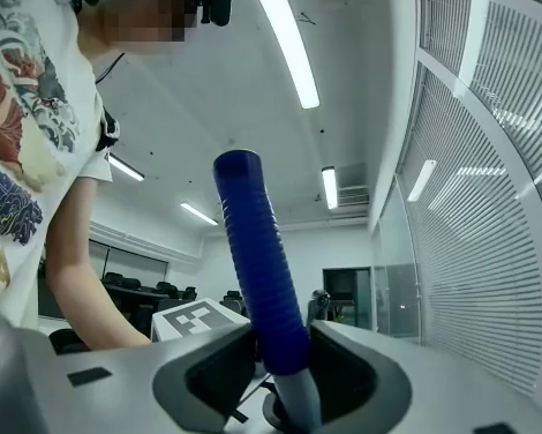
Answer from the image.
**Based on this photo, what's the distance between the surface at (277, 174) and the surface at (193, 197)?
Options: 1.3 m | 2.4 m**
2.4 m

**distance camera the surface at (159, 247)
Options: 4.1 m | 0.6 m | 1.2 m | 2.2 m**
4.1 m

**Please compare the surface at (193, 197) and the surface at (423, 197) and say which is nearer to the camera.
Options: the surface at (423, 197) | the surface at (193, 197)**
the surface at (423, 197)

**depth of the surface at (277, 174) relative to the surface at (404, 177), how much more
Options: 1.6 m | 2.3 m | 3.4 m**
2.3 m

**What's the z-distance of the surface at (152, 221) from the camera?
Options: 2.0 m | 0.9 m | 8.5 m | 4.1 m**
4.1 m

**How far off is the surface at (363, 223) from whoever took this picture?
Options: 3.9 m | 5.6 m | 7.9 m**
3.9 m

